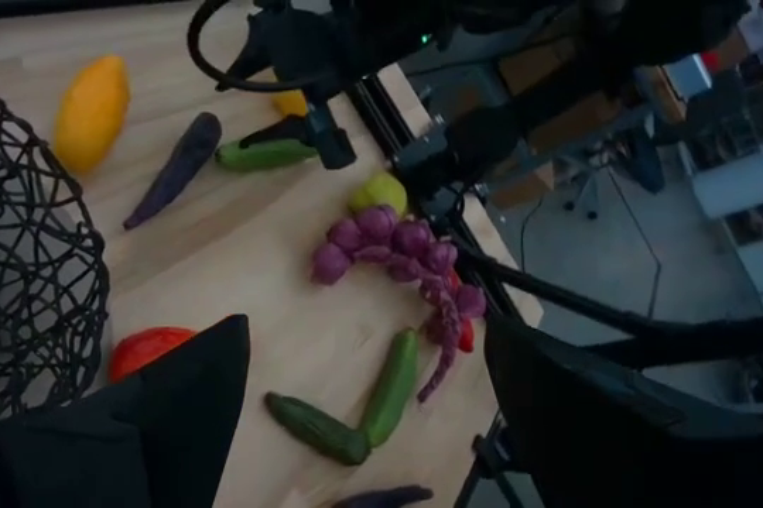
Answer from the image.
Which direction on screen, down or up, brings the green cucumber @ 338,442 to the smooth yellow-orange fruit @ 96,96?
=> up
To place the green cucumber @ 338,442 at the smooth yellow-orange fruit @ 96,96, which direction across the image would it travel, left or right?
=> left
